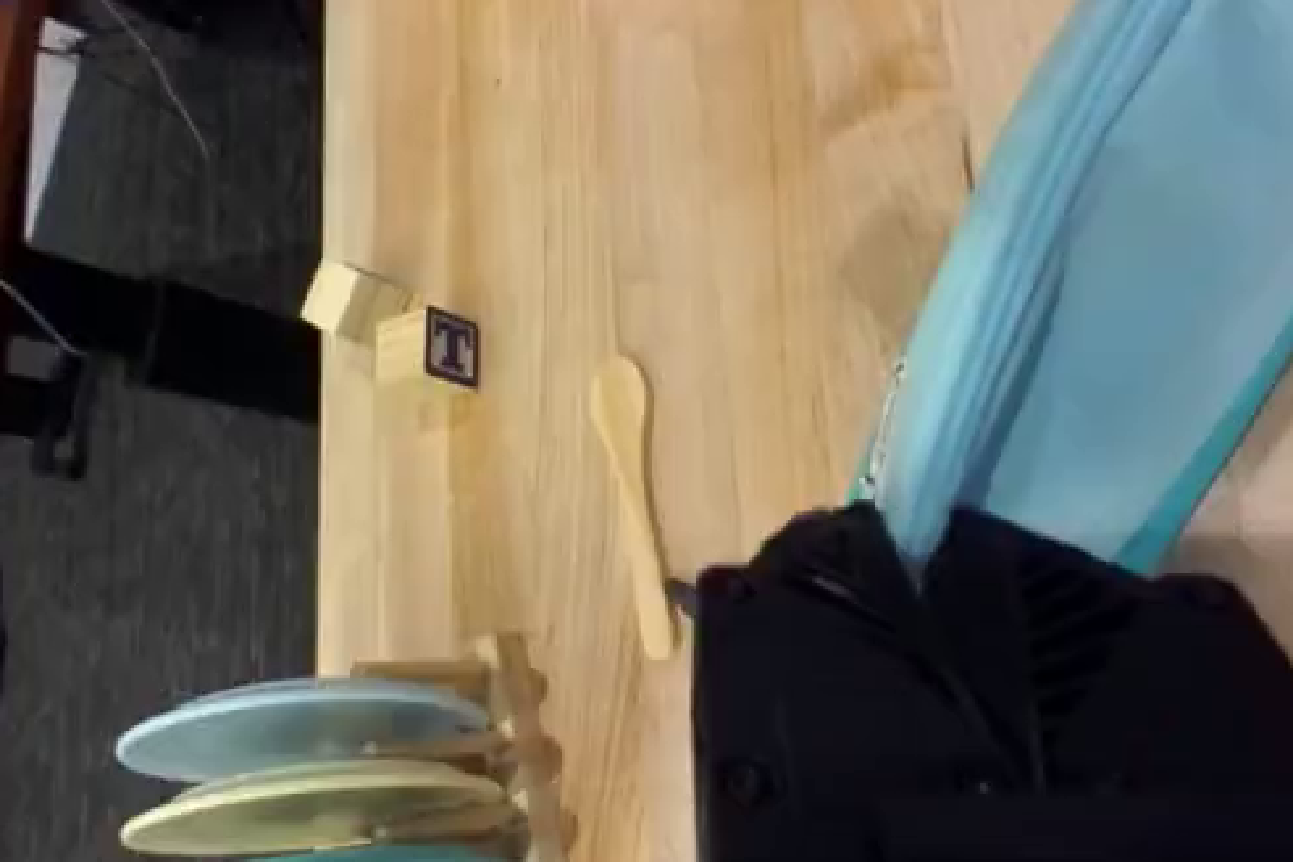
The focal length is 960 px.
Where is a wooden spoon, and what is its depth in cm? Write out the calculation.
Pixel: (629, 500)
Edge pixels: (615, 358), (648, 656)
Size in the image = sqrt((648 - 615)^2 + (656 - 358)^2) = 300 px
Physical size ≈ 10.9 cm
Distance from the camera = focal length * physical size / size in the image = 960 * 10.9 / 300 = 34.9 cm
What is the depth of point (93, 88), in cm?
274.4
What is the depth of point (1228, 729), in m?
0.112
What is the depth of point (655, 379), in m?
0.348
